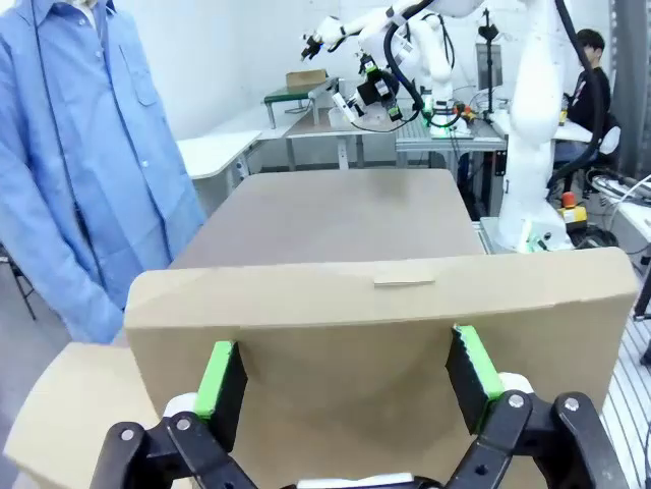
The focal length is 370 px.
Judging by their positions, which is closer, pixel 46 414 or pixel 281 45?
pixel 46 414

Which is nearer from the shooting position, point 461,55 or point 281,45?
point 461,55

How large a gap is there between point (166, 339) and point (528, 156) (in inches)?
32.53

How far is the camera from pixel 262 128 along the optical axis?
6.968 feet

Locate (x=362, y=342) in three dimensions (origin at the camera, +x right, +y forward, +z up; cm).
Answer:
(1.3, 12.9, -3.3)

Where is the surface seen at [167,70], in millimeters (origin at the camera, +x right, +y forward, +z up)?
(-1093, 2189, 1239)

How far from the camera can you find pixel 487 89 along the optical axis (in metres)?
2.099

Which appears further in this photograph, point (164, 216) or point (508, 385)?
point (164, 216)

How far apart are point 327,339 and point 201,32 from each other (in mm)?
3110

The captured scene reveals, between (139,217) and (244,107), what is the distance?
2.989 meters

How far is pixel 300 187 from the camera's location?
3.101ft

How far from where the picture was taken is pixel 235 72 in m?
3.050

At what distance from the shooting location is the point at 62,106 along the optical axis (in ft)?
1.474

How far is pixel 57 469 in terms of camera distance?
22.6 cm

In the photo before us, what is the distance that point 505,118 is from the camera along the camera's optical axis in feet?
6.511

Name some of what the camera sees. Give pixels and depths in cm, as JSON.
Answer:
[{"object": "lid", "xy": [376, 347], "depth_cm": 13.0}]

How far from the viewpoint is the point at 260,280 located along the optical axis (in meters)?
0.146

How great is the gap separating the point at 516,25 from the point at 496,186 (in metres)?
1.663
